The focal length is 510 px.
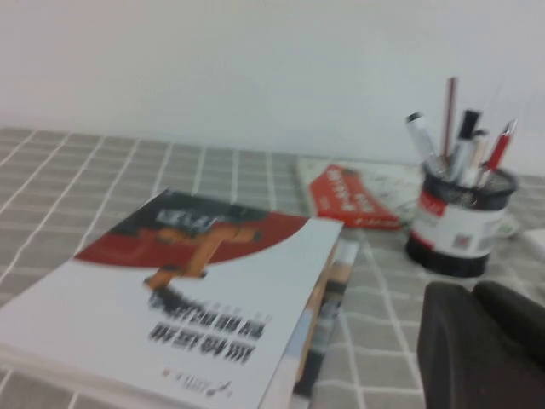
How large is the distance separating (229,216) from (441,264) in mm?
219

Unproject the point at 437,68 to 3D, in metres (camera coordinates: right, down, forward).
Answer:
(0.238, -0.200, 0.727)

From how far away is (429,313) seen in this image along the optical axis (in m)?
0.109

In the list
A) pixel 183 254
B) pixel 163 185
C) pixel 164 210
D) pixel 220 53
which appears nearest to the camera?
pixel 183 254

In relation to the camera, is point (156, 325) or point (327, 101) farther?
point (327, 101)

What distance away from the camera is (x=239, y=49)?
0.707m

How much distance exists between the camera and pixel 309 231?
1.725ft

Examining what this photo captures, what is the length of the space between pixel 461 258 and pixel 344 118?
325 mm

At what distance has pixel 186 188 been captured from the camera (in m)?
0.626

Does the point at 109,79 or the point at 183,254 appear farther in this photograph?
the point at 109,79

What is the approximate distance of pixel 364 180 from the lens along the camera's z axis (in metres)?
0.660

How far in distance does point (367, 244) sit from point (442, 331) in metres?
0.465

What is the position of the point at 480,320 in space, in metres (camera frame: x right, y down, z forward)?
(0.036, 0.019, 0.089)

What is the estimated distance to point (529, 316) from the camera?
9.2 cm

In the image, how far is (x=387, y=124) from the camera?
76.6 centimetres

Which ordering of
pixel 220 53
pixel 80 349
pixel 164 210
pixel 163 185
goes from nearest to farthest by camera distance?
1. pixel 80 349
2. pixel 164 210
3. pixel 163 185
4. pixel 220 53

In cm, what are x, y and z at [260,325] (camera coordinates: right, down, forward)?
(-0.5, 8.6, 39.0)

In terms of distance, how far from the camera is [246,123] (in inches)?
29.87

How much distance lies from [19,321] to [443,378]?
38.3 centimetres

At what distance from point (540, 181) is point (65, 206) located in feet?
2.121

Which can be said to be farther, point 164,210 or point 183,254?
point 164,210

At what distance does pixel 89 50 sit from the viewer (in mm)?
705

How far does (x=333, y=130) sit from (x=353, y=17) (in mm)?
159
